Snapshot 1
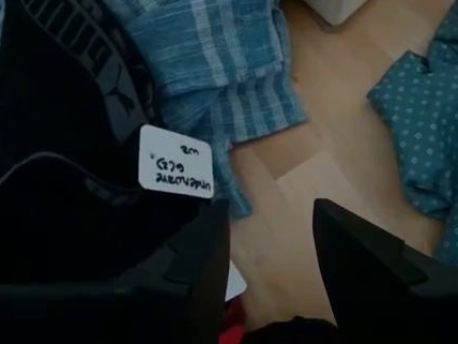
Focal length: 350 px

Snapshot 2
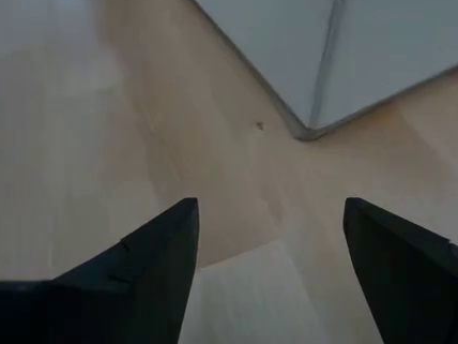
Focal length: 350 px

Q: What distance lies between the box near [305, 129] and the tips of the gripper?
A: 2.8 in.
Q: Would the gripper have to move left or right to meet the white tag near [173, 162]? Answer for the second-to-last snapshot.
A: Left.
